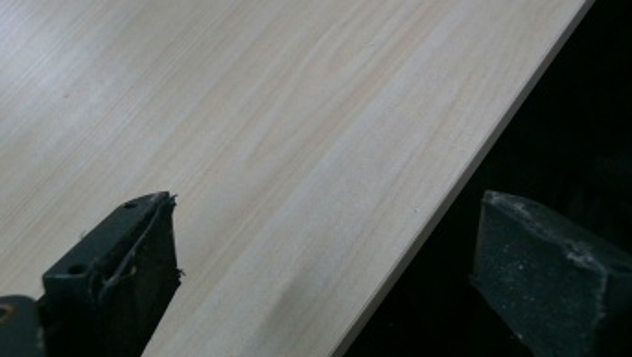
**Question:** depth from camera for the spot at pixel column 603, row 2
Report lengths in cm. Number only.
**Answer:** 15.8

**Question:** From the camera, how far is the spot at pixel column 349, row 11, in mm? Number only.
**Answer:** 174

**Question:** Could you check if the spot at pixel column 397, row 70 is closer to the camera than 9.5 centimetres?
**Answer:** No.

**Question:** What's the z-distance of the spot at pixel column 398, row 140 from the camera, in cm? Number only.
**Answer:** 14.2

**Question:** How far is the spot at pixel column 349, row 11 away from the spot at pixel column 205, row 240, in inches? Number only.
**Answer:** 4.5

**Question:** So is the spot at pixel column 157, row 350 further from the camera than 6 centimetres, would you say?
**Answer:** Yes.

